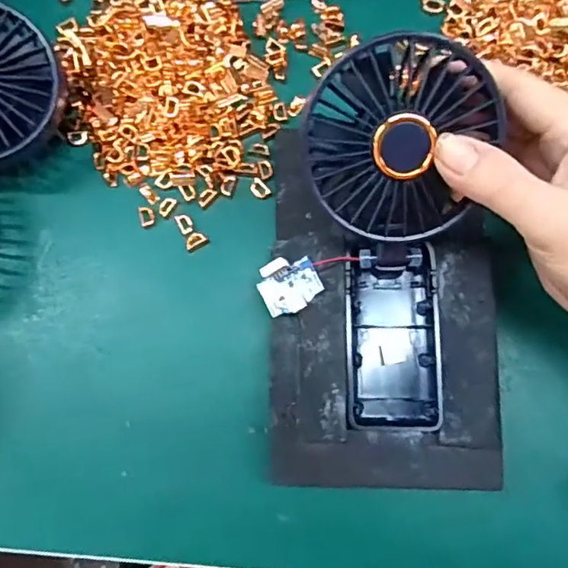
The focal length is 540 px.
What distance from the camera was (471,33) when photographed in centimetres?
32.3

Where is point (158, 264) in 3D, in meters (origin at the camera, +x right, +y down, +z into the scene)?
(-0.072, -0.011, 0.310)

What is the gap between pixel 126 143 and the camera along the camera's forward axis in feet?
1.032

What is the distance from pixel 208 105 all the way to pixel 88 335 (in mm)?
150

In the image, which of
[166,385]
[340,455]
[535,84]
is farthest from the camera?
[166,385]

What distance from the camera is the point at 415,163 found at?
233mm

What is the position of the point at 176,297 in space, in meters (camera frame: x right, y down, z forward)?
(-0.061, 0.008, 0.307)

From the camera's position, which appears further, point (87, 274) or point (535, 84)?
point (87, 274)

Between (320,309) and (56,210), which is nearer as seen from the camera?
(320,309)

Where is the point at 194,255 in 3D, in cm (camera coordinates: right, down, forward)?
(-5.1, -1.6, 31.0)

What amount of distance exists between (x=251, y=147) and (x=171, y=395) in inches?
5.92

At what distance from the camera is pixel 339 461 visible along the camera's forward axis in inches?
10.54

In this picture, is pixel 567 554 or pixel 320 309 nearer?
pixel 320 309

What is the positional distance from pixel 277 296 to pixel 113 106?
15.2 cm

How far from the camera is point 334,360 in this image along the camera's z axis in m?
0.267

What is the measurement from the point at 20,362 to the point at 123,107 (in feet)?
0.518

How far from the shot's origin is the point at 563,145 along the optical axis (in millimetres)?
232

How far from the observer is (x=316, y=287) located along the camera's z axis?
271 millimetres

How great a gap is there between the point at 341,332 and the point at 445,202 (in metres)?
0.080

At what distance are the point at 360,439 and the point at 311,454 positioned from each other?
1.02 inches

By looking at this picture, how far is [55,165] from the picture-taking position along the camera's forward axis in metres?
0.322

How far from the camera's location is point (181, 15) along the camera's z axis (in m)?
0.328

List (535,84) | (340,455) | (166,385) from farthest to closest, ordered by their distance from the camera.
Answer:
(166,385)
(340,455)
(535,84)
